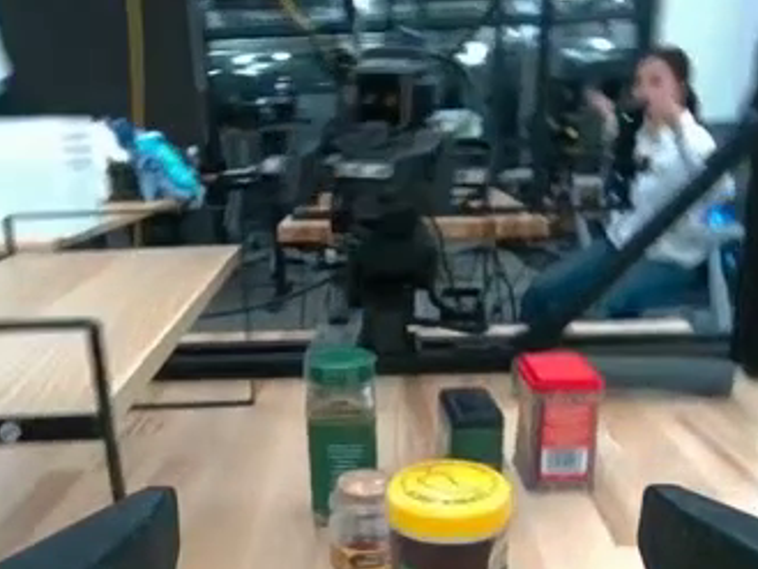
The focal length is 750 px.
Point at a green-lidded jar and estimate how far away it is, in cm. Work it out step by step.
Position in the image: (339, 365)
Edges: (310, 435), (376, 433)
Size in pixels = sqrt((376 - 310)^2 + (435 - 433)^2) = 66 px
True size: about 4.1 cm
Distance from the camera = focal length * true size / size in pixels = 750 * 4.1 / 66 = 46.6 cm
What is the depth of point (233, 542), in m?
0.472
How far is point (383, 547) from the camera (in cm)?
41.0
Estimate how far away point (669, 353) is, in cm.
74.5
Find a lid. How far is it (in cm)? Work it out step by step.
Position in the image: (448, 494)
Edges: (388, 501), (510, 501)
Size in pixels = 510 - 388 = 122 px
True size: about 4.6 cm
Distance from the camera = focal length * true size / size in pixels = 750 * 4.6 / 122 = 28.3 cm
